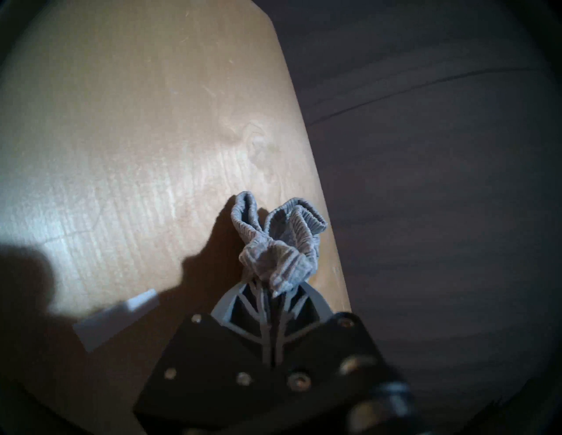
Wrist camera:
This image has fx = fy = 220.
Estimate depth: the point at (108, 254). No need to be exact. Spell it out.
Answer: Ten centimetres.
What is the depth value of the point at (460, 53)? No need to be exact. Spell it out.
Answer: Fifty-six centimetres.
Say which is more distant from the camera: the point at (83, 232) or the point at (299, 81).
Answer: The point at (299, 81).
